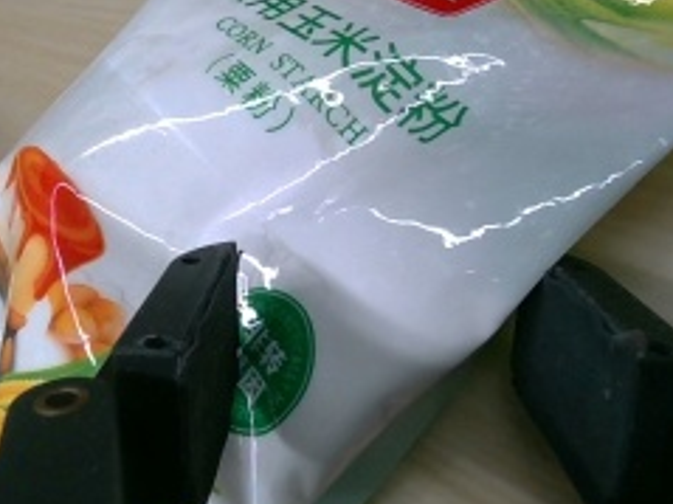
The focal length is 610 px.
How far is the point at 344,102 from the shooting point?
10.1 centimetres

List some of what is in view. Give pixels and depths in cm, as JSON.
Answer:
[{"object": "bag", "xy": [356, 147], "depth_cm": 9.7}]

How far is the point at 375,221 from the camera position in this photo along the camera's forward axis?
0.092 m

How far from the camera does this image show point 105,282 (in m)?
0.100

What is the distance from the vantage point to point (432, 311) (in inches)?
3.39

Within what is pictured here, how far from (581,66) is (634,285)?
1.68 inches

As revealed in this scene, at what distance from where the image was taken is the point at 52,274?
0.103 m

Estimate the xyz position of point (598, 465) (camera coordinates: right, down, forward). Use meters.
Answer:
(0.032, 0.026, 0.077)

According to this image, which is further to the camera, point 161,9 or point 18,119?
point 18,119

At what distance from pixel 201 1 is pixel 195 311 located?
84 millimetres

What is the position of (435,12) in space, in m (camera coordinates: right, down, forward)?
(0.017, -0.042, 0.106)

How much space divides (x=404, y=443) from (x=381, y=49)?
0.230 ft

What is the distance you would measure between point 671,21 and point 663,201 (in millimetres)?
36

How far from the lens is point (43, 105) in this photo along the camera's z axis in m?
0.206

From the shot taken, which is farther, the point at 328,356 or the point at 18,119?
the point at 18,119

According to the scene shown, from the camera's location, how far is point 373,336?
8.7cm

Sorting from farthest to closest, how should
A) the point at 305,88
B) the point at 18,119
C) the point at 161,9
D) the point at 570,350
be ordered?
the point at 18,119 → the point at 161,9 → the point at 305,88 → the point at 570,350

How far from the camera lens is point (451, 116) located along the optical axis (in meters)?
0.096
